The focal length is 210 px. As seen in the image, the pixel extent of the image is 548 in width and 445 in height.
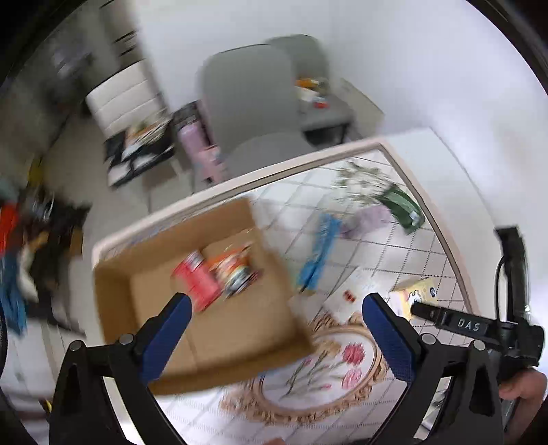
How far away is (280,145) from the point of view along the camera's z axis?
86.3cm

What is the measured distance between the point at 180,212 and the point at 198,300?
0.207 metres

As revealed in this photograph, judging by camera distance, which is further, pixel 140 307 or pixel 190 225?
pixel 140 307

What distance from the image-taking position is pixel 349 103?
0.961 metres

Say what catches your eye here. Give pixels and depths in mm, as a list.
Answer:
- blue cloth (316, 253): 373 mm

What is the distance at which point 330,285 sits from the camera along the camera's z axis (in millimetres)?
372

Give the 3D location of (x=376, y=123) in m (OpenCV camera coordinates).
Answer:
(0.497, -0.547, 0.857)

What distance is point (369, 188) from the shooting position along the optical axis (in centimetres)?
44.7

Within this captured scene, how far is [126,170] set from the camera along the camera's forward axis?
0.853m

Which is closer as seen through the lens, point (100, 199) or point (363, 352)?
point (363, 352)

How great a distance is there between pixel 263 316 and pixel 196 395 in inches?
8.75

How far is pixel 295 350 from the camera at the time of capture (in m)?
0.285

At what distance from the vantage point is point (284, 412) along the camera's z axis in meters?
0.284

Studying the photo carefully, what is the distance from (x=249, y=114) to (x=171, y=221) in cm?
56.7

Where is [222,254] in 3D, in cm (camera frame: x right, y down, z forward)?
(-10.3, 4.2, 38.9)

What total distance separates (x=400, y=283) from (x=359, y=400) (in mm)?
253

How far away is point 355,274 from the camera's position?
0.374 meters

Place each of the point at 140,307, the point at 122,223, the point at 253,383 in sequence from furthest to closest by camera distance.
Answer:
the point at 122,223 → the point at 140,307 → the point at 253,383
